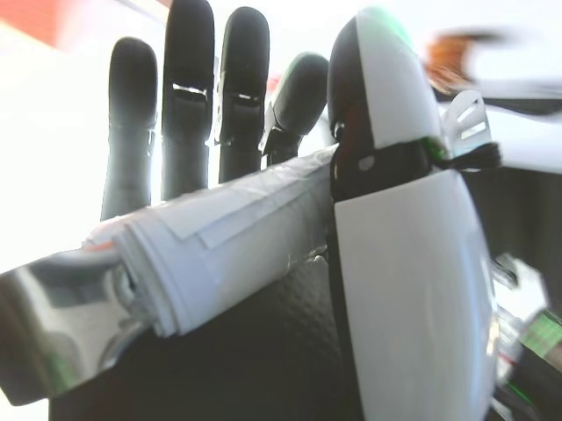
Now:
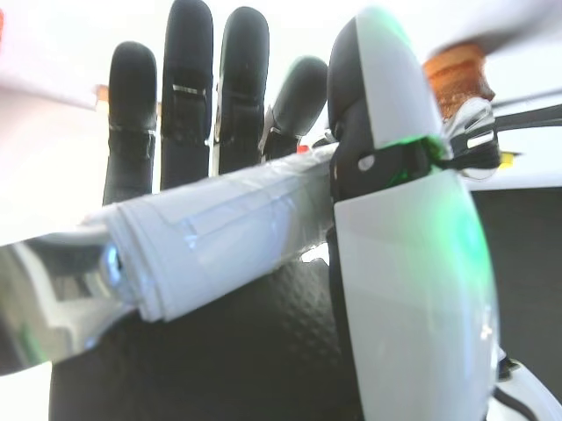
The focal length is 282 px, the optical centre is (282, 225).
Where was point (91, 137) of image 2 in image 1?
[103, 24]
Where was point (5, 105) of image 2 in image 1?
out of view
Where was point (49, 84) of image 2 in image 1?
out of view
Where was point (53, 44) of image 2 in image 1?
out of view
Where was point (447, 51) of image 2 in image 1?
[451, 42]
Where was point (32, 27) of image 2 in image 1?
out of view
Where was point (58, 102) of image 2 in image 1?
out of view
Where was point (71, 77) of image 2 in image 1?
out of view
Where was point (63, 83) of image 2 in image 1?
out of view
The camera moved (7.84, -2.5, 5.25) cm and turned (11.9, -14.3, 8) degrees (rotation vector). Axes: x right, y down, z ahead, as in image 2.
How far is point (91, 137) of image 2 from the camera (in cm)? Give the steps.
In image 1: (103, 24)
Lens distortion: too large to triangulate
Depth by eye ≈ 29.8 cm
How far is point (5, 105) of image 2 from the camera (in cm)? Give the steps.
In image 1: out of view, so can't triangulate
Depth by eye ≈ 24.6 cm
